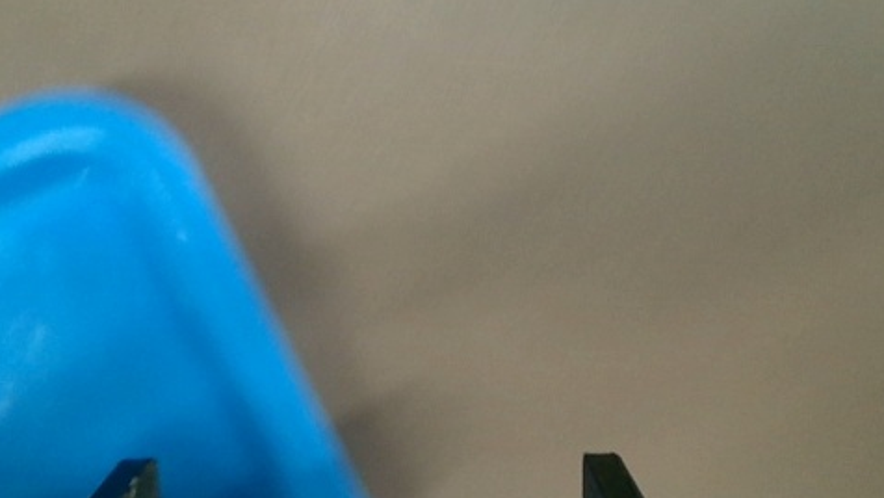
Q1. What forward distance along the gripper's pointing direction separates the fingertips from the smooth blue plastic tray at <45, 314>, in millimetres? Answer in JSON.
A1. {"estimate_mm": 66}

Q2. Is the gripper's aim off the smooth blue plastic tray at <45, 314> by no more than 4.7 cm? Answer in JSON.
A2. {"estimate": false}

